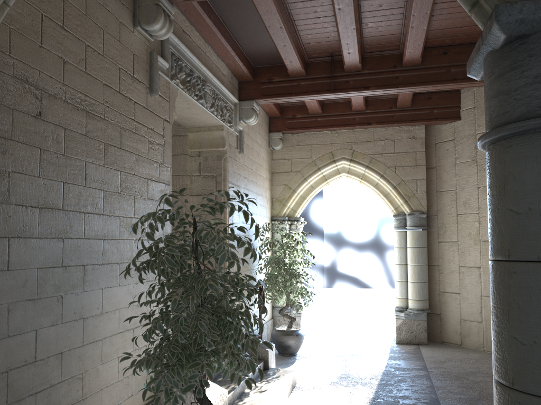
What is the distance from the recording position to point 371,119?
20.8 ft

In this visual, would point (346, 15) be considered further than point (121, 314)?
Yes

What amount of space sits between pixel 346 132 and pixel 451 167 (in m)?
1.48

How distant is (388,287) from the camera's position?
8.12m

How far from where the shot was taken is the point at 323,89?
16.4ft

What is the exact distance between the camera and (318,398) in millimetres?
4044

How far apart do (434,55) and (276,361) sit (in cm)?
370

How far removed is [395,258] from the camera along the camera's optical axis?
6.51m

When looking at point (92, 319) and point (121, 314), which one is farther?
point (121, 314)

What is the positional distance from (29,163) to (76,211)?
0.38 meters

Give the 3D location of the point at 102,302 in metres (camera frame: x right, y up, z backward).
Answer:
(-0.92, -0.43, -2.57)

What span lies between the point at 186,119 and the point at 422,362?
368cm

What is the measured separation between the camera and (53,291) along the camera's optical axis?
2.19m

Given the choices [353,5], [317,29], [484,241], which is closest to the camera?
[353,5]

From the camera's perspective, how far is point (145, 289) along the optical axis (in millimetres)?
3048

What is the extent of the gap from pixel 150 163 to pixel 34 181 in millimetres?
1124

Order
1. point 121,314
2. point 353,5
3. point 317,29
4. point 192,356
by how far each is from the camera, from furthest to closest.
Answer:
point 317,29 > point 353,5 > point 121,314 > point 192,356

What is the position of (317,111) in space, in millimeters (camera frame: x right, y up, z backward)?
(642, 1541, -6354)

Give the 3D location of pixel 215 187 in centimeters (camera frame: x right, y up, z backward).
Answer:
(-56, 37, -477)

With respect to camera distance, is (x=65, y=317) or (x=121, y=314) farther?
(x=121, y=314)

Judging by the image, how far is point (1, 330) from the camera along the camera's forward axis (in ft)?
6.18

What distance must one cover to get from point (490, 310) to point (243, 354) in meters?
4.36

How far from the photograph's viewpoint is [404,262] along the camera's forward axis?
6.41 meters
